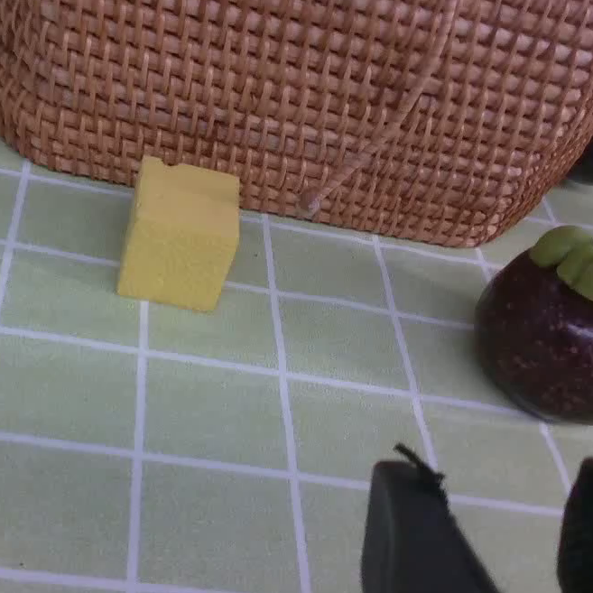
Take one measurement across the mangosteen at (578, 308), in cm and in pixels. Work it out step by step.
Physical size ~ 6.8 cm
Opposite edges: (569, 225), (591, 425)
Size in the image = sqrt((591 - 569)**2 + (425 - 225)**2) = 201 px
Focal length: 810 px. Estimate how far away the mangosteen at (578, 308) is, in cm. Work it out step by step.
Distance from the camera = focal length * physical size / size in the image = 810 * 6.8 / 201 = 27.4 cm
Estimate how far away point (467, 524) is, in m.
0.26
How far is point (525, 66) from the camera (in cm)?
27.6
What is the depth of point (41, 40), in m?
0.28
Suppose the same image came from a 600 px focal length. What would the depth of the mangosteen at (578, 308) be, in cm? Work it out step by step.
Distance from the camera = focal length * physical size / size in the image = 600 * 6.8 / 201 = 20.3 cm
